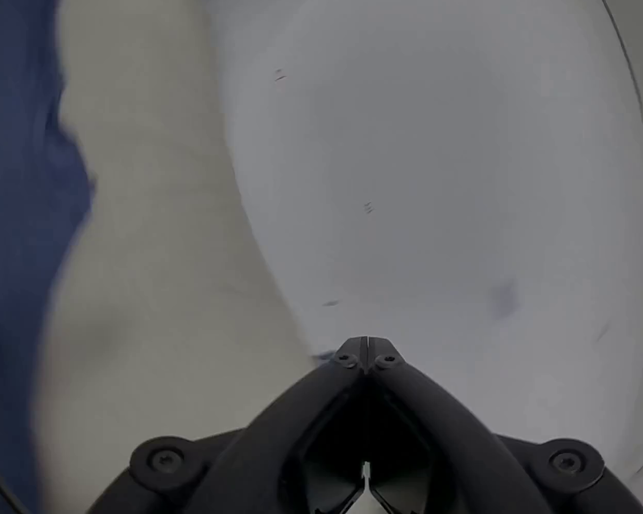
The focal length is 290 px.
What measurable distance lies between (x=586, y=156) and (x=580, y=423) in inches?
85.88

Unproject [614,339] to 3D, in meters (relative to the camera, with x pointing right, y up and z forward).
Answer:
(2.118, -0.746, 1.388)

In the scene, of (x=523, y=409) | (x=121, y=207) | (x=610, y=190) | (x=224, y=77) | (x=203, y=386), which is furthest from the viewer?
(x=523, y=409)

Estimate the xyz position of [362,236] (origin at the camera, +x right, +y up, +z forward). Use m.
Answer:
(0.167, 0.082, 1.200)

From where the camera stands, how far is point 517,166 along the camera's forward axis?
3.695 ft

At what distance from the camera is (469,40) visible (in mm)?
984

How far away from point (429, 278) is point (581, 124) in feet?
4.14

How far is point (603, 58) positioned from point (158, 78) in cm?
236.7

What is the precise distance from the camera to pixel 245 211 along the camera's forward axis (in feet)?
3.61

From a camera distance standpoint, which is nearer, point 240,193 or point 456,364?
point 240,193

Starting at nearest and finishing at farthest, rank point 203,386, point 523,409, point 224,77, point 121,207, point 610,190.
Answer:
1. point 121,207
2. point 203,386
3. point 224,77
4. point 610,190
5. point 523,409

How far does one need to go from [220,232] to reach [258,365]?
349 mm

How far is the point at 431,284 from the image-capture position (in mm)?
1254

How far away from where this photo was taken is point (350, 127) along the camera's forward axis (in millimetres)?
1097

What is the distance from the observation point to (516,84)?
3.371 feet

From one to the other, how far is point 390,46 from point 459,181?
677 mm

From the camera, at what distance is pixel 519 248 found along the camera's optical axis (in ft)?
4.00

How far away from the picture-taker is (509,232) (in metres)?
1.20

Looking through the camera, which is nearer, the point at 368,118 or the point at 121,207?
the point at 121,207

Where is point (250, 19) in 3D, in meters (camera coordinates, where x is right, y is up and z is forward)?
(-0.357, 1.008, 0.975)

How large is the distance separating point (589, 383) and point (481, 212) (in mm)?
1773

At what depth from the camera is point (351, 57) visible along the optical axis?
1.02 meters
